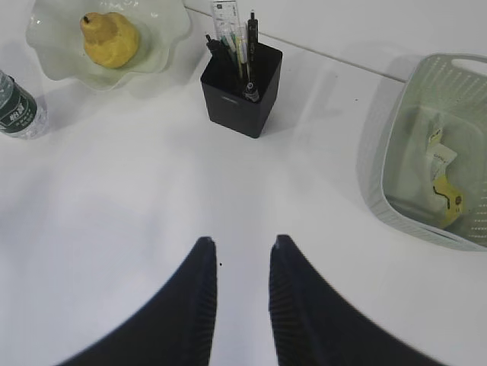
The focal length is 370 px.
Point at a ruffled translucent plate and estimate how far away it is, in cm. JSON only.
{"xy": [161, 20], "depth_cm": 56.3}
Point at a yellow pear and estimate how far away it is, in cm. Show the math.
Position in the image: (112, 38)
Endpoints: (84, 40), (139, 40)
Size in the image = 139 − 84 = 55 px
Physical size ≈ 7.2 cm
Depth = focal length × physical size ÷ size in the image = 370 × 7.2 ÷ 55 = 48.4 cm
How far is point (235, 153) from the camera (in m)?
0.502
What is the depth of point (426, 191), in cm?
47.4
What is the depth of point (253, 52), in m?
0.438
